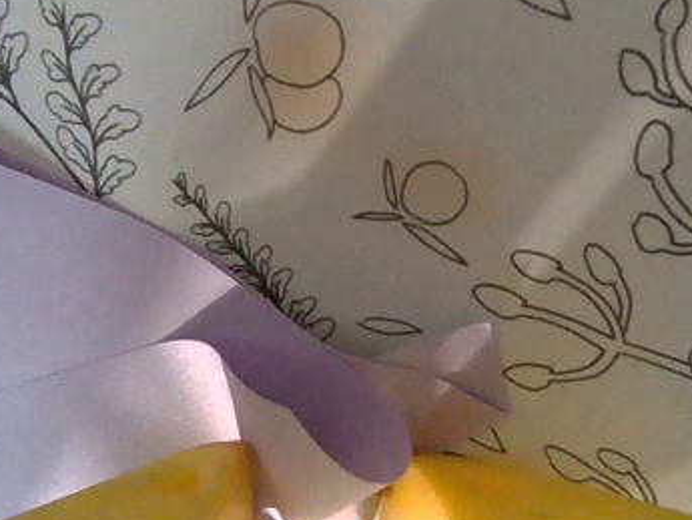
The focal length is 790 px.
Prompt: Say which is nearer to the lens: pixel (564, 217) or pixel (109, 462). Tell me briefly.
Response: That's pixel (564, 217).

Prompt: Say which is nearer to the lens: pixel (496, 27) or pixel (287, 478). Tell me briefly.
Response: That's pixel (496, 27).

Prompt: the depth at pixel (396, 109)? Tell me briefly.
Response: Close to 7.8 cm.

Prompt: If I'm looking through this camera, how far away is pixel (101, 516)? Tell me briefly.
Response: 7.4 cm from the camera.

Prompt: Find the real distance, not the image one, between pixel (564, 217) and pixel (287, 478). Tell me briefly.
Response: Around 4.4 cm.

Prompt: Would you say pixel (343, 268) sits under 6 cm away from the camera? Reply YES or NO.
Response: NO

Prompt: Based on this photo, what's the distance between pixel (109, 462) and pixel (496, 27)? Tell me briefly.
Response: Straight line: 7.0 cm.

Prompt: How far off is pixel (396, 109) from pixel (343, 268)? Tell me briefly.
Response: I'd say 1.8 cm.

